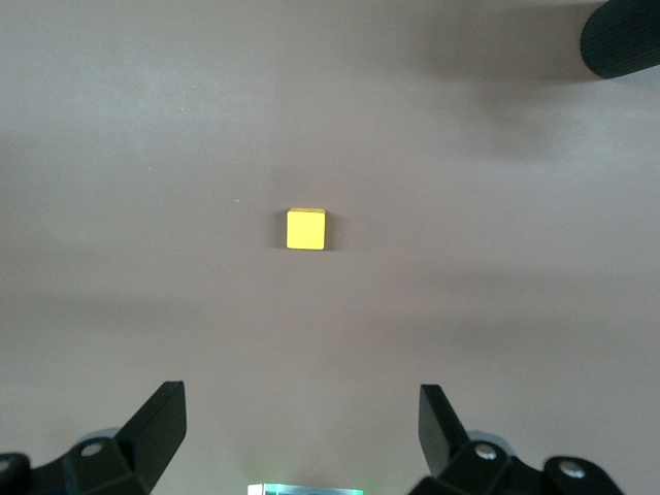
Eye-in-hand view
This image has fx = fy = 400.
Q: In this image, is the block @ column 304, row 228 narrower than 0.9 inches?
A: No
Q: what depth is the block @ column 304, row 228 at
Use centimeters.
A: 52.9
